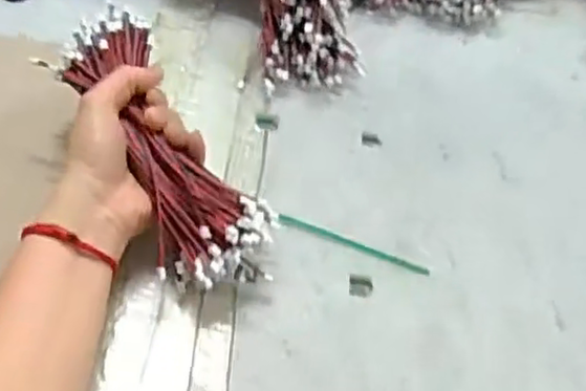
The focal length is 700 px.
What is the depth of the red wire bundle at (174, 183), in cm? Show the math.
Edges: (81, 25), (254, 281)
Physical size ≈ 21.2 cm
Size in pixels = √((254 - 81)² + (281 - 25)²) = 309 px
Distance from the camera = focal length × physical size / size in pixels = 700 × 21.2 / 309 = 48.0 cm
